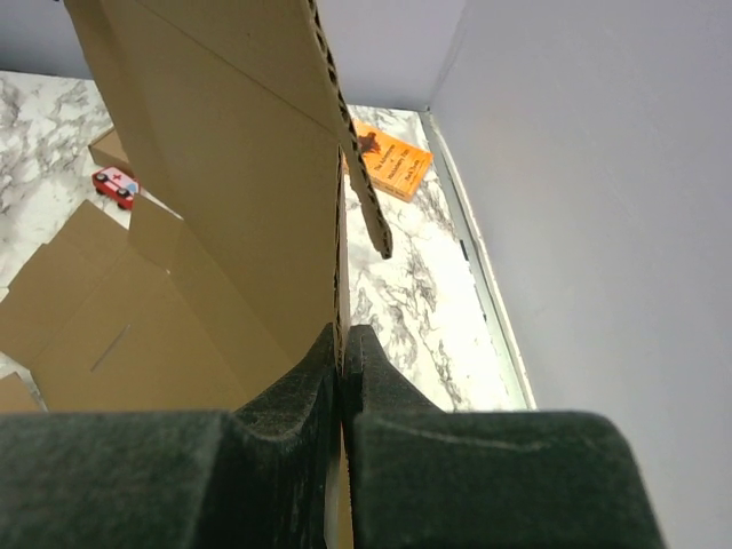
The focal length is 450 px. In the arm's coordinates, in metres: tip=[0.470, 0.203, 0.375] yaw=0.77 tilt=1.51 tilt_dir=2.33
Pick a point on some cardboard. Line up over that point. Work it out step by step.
Cardboard: pixel (16, 399)
Where the gripper would land: (272, 507)
Offset right in the picture ≈ -0.243 m
Offset up in the picture ≈ 0.078 m
Picture right, in the arm's axes = (cos(yaw), sin(yaw)) = (cos(0.77), sin(0.77)) = (0.718, 0.696)
Picture up, in the arm's axes = (-sin(yaw), cos(yaw)) = (-0.696, 0.718)
Move = offset right × picture right + offset up × picture up = -0.243 × (0.718, 0.696) + 0.078 × (-0.696, 0.718) = (-0.229, -0.113) m
Target = tip + move = (0.470, 0.203) + (-0.229, -0.113) = (0.241, 0.090) m
Distance to move = √((-0.229)² + (-0.113)²) = 0.255 m
Lined up already (within 0.02 m)? 0.255 ≥ 0.02, so no
